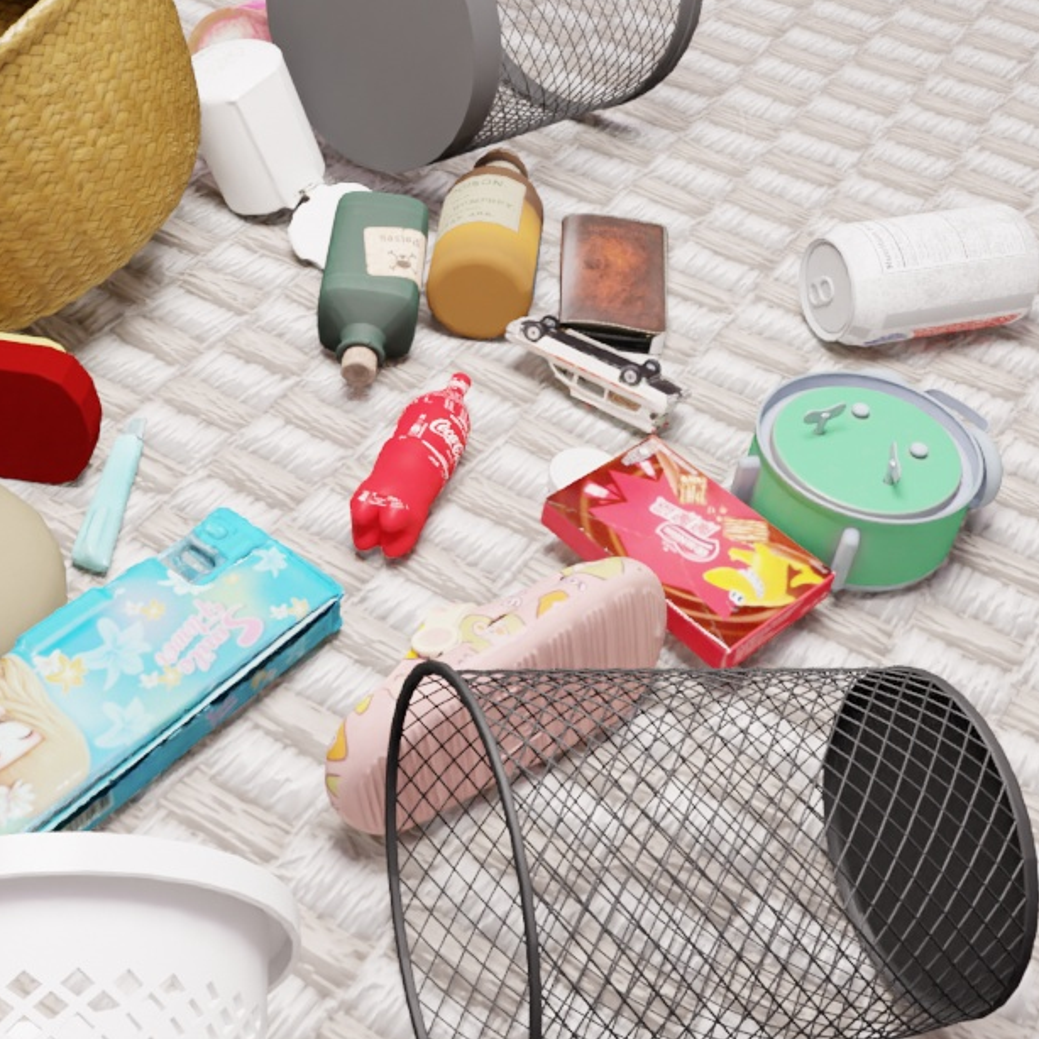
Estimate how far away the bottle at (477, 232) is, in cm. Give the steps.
Edge pixels: (499, 148), (472, 339)
True span ≈ 12.6 cm
Span in pixels = √((499 − 472)² + (339 − 148)²) = 193 px
Focal length ≈ 1550 px
Depth = focal length × true span ÷ span in pixels = 1550 × 12.6 ÷ 193 = 101.2 cm
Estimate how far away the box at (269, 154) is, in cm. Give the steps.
Edge pixels: (192, 54), (325, 264)
True span ≈ 16.5 cm
Span in pixels = √((325 − 192)² + (264 − 54)²) = 249 px
Depth = focal length × true span ÷ span in pixels = 1550 × 16.5 ÷ 249 = 102.7 cm
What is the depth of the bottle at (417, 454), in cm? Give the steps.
Edge pixels: (458, 371), (362, 553)
True span ≈ 11.5 cm
Span in pixels = √((458 − 362)² + (553 − 371)²) = 206 px
Depth = focal length × true span ÷ span in pixels = 1550 × 11.5 ÷ 206 = 86.5 cm
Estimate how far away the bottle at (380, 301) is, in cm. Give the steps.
Edge pixels: (387, 192), (355, 388)
True span ≈ 12.2 cm
Span in pixels = √((387 − 355)² + (388 − 192)²) = 199 px
Depth = focal length × true span ÷ span in pixels = 1550 × 12.2 ÷ 199 = 95.0 cm
